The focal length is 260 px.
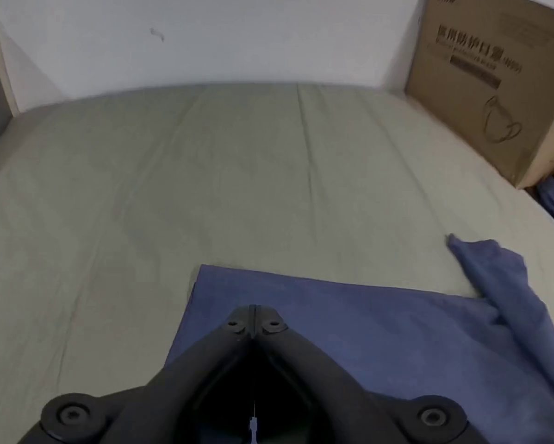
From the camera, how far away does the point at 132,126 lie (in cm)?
50.0

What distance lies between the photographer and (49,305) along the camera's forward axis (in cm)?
22.1

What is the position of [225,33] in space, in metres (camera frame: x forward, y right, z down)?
(0.639, -0.146, -0.562)

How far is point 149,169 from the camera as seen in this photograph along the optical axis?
0.40 meters

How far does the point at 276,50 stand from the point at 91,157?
2.085 ft

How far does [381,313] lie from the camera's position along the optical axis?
27.3cm

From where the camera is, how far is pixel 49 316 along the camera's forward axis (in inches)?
8.34

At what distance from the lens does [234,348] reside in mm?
81

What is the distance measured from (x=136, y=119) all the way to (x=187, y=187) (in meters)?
0.31

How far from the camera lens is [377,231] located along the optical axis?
362 mm

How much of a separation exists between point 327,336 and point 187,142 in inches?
16.23

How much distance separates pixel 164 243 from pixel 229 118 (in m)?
0.36

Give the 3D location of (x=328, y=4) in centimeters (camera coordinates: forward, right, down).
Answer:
(62.5, 18.0, -67.1)

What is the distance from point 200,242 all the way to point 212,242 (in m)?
0.02

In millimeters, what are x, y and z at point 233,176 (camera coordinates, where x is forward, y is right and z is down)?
(411, -69, -72)

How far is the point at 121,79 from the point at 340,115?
0.69m

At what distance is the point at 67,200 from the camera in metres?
0.33

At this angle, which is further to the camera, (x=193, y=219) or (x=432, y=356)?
(x=193, y=219)

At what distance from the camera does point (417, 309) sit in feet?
0.90

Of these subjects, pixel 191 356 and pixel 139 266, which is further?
pixel 139 266

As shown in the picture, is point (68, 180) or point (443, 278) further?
point (68, 180)

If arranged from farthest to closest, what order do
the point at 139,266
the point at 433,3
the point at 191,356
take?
the point at 433,3 > the point at 139,266 > the point at 191,356

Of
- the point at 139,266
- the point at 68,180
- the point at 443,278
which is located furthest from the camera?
the point at 68,180
